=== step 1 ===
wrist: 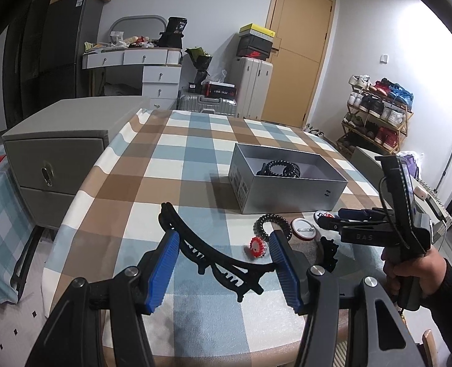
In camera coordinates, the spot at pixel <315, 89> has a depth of two hundred nineteen centimetres.
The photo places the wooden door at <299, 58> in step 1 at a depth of one hundred ninety-two centimetres.
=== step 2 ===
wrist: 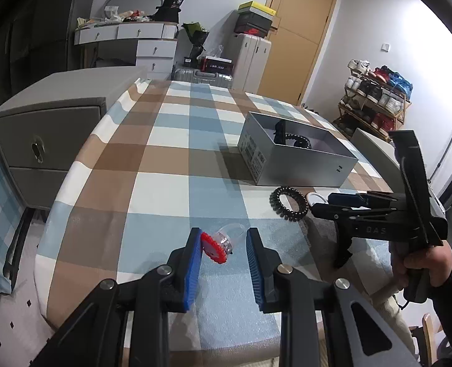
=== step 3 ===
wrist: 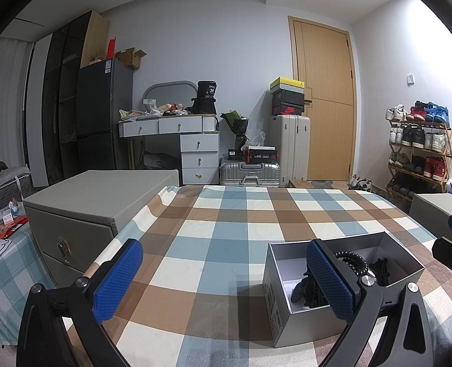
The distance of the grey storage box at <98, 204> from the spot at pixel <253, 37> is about two hundred thirty-one centimetres.
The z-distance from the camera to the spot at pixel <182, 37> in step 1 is one hundred thirty-three centimetres.
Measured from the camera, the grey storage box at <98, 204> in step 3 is thirty-three centimetres away.
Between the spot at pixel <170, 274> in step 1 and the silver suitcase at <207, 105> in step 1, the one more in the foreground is the spot at pixel <170, 274> in step 1.
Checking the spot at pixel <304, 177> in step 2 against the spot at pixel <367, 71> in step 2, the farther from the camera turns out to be the spot at pixel <367, 71> in step 2.
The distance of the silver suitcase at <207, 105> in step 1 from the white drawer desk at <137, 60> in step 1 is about seventy-six centimetres.
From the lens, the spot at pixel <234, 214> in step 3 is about forty-one centimetres away.
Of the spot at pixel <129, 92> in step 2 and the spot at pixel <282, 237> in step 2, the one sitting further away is the spot at pixel <129, 92> in step 2.
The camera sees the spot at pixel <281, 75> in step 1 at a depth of two hundred five centimetres.
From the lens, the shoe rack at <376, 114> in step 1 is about one hundred sixteen centimetres away.
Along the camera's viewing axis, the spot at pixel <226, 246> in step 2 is twelve centimetres out.
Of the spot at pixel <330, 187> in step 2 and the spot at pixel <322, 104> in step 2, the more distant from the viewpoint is the spot at pixel <322, 104> in step 2.
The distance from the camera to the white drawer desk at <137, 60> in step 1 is one hundred twenty-six centimetres.
